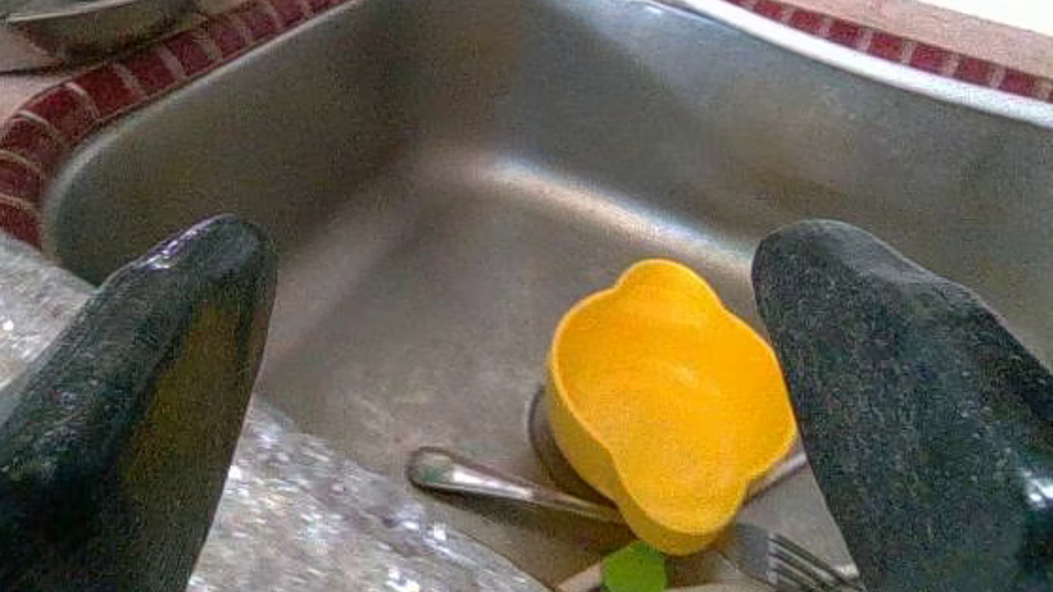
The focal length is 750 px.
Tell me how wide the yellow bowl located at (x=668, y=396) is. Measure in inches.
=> roughly 4.0 inches
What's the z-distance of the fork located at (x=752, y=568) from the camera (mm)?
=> roughly 305 millimetres
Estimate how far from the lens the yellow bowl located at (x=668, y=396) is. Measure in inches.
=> roughly 13.5 inches
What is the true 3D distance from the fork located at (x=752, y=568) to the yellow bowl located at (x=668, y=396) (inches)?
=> roughly 3.0 inches
